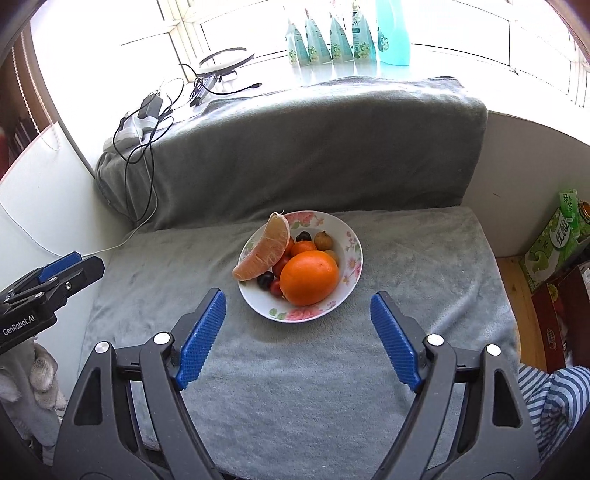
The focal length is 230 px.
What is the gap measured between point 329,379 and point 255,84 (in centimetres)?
55.6

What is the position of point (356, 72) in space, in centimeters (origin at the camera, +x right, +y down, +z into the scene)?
(13.6, -36.5, 40.9)

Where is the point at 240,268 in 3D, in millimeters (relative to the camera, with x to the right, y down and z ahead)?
(-75, 48, 299)

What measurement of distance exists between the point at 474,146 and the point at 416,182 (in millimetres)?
123

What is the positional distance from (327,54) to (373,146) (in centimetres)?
42.3

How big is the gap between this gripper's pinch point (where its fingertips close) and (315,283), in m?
0.129

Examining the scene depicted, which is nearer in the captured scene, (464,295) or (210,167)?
(464,295)

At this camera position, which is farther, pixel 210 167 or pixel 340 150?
pixel 210 167

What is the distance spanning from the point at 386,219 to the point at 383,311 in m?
0.289

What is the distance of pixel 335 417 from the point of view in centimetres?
19.2

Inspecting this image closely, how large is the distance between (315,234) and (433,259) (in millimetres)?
188

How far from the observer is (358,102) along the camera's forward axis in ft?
0.838

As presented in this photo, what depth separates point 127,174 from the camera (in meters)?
0.381

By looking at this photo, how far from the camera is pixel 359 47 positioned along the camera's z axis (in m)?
0.448

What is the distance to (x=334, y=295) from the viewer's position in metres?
0.276

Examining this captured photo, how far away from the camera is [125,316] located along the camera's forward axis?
1.113 feet

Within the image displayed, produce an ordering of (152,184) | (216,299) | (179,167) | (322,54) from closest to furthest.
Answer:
(216,299) → (179,167) → (152,184) → (322,54)

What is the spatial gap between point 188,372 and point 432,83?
16.93 inches

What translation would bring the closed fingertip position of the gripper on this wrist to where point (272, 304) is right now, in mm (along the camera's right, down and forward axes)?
(-33, 58, 163)

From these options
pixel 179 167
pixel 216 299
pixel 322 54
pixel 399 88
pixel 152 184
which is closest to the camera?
pixel 216 299

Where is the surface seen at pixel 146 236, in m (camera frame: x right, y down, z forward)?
(-0.366, 0.007, 0.471)

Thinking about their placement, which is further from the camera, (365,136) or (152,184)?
(152,184)

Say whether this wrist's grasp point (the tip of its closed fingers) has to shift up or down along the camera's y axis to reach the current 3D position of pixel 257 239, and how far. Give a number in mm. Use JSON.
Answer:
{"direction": "up", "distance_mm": 28}

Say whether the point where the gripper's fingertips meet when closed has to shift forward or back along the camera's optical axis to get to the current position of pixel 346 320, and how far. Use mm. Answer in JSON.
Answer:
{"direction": "forward", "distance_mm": 141}

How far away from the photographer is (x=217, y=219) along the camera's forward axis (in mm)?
467

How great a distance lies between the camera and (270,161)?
347 mm

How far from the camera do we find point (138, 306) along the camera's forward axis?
352mm
